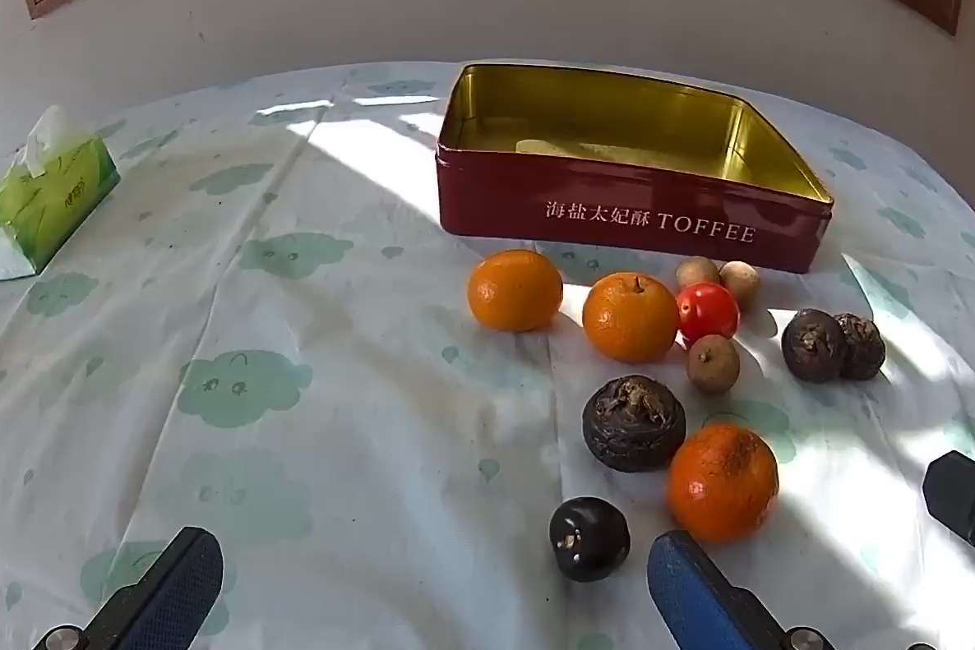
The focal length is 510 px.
measured distance the small black fruit at (812, 337) to the dark chestnut at (589, 530):
14.7 centimetres.
foreground pick, the red tomato at (708, 311) vs the dark chestnut at (589, 530):
The dark chestnut.
the orange at (515, 288) width across:
4.1 centimetres.
